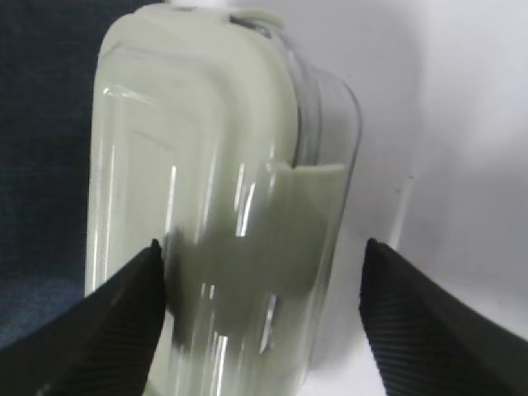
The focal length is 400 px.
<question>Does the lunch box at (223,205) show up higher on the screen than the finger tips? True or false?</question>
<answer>True.</answer>
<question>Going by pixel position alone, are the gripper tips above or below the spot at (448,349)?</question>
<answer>Above.</answer>
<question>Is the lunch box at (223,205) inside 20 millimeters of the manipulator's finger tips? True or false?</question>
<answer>False.</answer>
